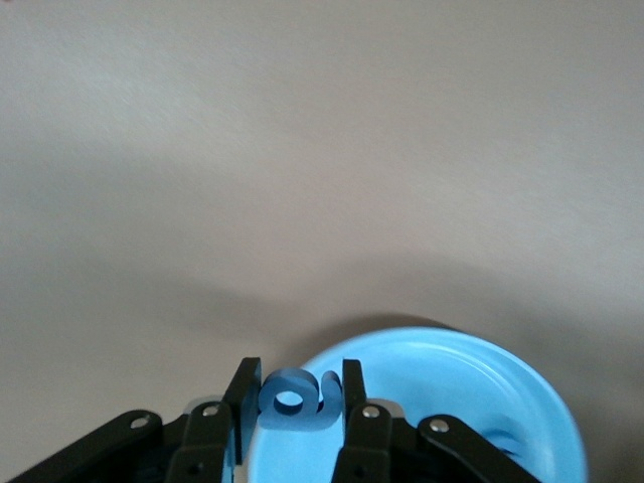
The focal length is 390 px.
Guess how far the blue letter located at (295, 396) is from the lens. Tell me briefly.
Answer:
Around 15.3 cm.
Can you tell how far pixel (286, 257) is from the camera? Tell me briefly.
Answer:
About 24.1 cm.
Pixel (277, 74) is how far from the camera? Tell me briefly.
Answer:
22.7 cm from the camera.
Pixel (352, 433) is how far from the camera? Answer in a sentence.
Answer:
Pixel (352, 433) sits about 10.6 cm away.
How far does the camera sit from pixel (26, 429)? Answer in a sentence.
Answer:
The camera is 26.2 cm from pixel (26, 429).
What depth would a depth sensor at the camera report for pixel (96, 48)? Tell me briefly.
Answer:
Roughly 22.8 cm from the viewpoint.
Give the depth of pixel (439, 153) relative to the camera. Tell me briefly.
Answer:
23.0 cm from the camera.
